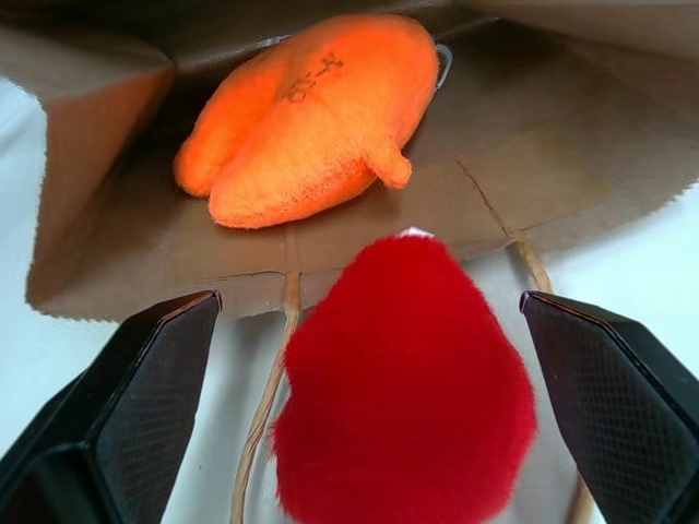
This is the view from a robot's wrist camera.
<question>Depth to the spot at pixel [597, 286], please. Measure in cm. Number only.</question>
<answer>13.3</answer>
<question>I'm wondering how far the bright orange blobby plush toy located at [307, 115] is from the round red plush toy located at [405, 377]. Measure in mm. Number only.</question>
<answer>95</answer>
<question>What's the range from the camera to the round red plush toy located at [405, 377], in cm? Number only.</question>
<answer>9.2</answer>
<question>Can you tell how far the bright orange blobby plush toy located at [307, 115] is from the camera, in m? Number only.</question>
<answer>0.145</answer>
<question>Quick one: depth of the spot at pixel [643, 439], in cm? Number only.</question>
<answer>6.3</answer>
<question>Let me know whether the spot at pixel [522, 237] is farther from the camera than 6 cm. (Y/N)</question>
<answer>Y.</answer>
